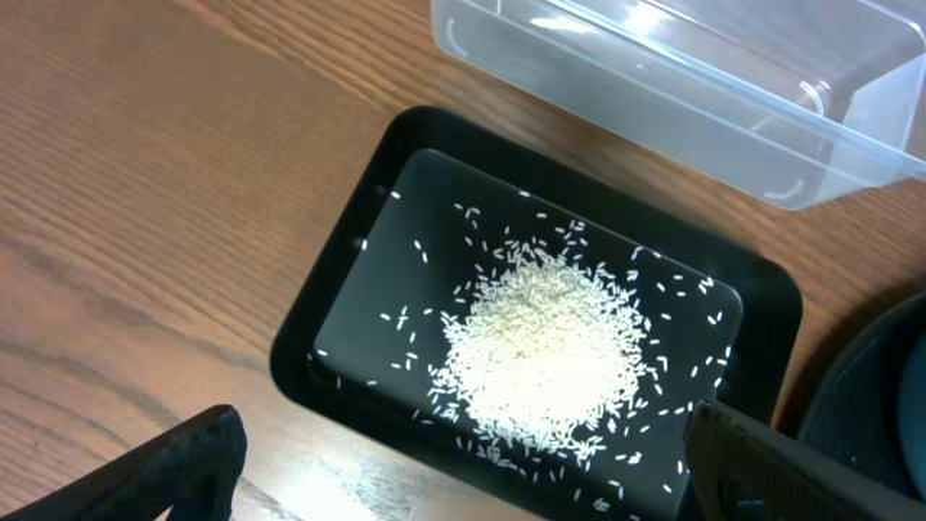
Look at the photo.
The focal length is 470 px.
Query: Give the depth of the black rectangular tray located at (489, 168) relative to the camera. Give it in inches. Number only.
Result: 12.3
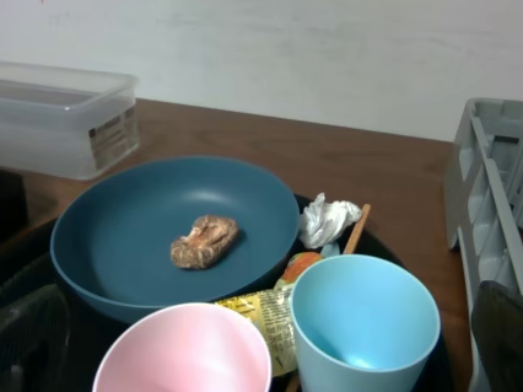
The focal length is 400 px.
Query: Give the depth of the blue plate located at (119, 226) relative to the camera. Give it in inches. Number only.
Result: 14.9
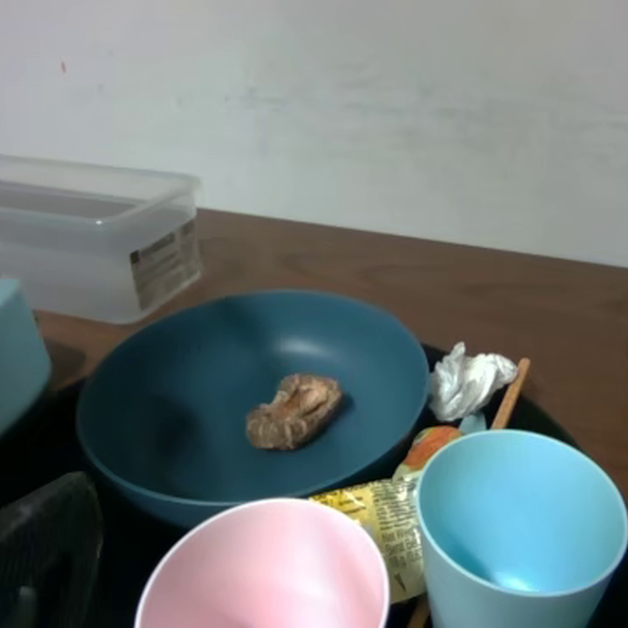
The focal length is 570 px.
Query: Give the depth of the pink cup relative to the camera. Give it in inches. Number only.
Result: 8.4
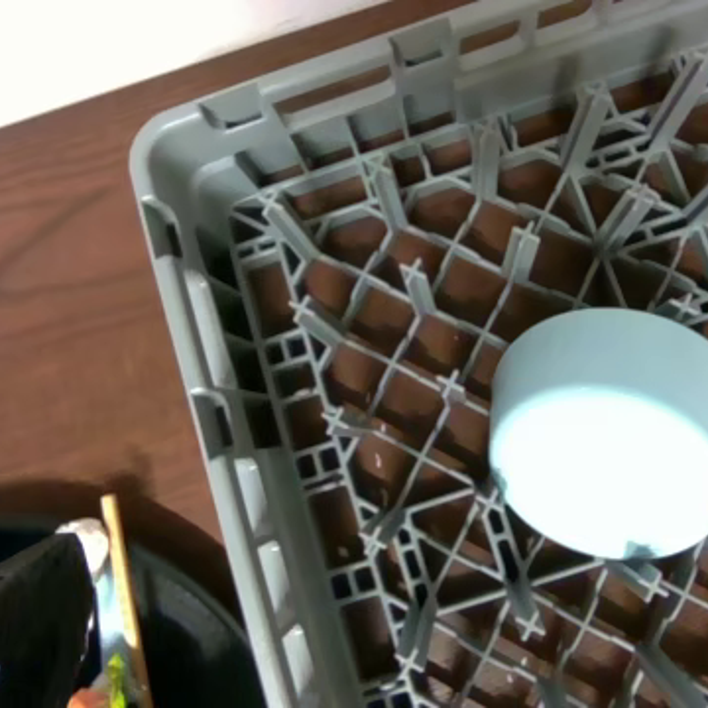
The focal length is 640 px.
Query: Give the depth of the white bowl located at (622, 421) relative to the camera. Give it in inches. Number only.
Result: 9.7
